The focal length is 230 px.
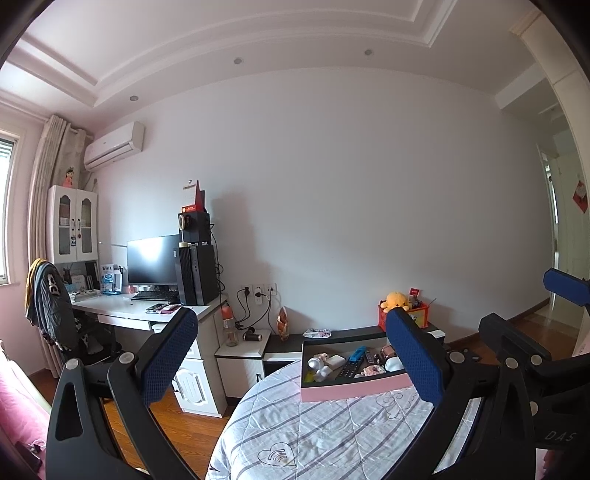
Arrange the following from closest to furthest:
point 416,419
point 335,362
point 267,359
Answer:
point 416,419
point 335,362
point 267,359

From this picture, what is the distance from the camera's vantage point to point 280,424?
0.359 m

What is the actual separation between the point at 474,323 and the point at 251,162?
7.902ft

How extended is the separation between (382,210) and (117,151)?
241.9cm

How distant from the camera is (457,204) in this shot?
4.934ft

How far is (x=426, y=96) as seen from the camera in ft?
4.992

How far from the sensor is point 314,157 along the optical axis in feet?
5.205

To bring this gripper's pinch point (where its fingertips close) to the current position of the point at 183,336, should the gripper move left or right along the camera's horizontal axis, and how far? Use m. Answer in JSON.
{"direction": "left", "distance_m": 0.049}

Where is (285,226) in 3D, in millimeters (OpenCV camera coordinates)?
(-33, -118, 1592)

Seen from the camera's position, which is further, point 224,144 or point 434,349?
point 224,144

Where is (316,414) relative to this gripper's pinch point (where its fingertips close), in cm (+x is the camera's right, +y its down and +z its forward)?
(5.8, 33.3, 25.5)

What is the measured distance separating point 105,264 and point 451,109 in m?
3.726

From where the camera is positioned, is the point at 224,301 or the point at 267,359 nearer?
the point at 267,359

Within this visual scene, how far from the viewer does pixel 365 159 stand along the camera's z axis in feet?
5.126

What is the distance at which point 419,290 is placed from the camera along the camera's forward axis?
1518mm

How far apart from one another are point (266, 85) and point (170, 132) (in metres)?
0.954

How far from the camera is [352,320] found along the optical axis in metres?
1.556

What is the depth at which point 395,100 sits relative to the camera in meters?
1.544

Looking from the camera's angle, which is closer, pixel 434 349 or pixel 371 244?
pixel 434 349

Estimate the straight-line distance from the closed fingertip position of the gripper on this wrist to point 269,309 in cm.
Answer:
152.9

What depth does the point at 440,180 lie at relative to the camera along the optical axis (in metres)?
1.518

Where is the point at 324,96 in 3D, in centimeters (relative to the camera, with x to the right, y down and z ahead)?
(28.4, -120.5, 158.5)

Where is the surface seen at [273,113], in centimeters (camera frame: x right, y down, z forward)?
(-13.6, -103.6, 161.1)

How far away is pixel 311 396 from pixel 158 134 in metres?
2.248

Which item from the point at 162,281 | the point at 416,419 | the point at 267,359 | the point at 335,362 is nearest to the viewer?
the point at 416,419

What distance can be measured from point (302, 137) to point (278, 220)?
2.187 feet

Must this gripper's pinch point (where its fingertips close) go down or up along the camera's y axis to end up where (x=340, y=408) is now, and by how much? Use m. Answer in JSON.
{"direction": "down", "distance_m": 0.330}
